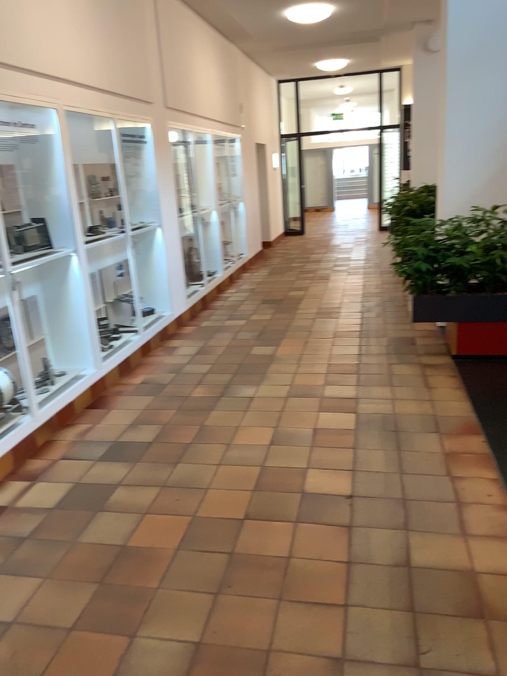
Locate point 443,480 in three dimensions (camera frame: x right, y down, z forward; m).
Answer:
(0.99, 0.78, 2.91)

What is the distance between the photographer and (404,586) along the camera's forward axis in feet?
7.25

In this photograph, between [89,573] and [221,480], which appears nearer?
[89,573]

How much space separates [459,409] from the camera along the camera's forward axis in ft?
12.3

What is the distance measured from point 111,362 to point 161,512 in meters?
2.19

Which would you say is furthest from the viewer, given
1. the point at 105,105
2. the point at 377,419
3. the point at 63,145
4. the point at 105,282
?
the point at 105,282

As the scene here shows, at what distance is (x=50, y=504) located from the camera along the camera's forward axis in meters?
2.94

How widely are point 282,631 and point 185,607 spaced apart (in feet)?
1.31

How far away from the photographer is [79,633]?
2090 millimetres

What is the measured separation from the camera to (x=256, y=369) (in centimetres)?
470

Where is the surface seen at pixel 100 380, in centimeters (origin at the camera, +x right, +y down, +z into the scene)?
(-125, 41, 461)

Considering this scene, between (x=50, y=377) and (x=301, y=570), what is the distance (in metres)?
2.56

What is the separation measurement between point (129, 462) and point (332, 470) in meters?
1.19

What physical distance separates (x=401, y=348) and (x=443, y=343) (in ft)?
1.27

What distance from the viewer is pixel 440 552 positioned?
7.82ft

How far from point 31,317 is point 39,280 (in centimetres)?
34

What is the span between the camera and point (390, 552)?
2.41m

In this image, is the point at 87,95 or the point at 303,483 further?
the point at 87,95

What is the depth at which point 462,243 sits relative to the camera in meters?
4.42

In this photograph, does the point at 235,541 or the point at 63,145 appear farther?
the point at 63,145

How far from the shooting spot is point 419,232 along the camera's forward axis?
465 centimetres

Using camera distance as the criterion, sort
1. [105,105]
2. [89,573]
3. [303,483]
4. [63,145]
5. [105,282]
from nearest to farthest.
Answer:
1. [89,573]
2. [303,483]
3. [63,145]
4. [105,105]
5. [105,282]

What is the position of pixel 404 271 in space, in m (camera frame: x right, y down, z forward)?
(1.28, -0.49, 4.74)
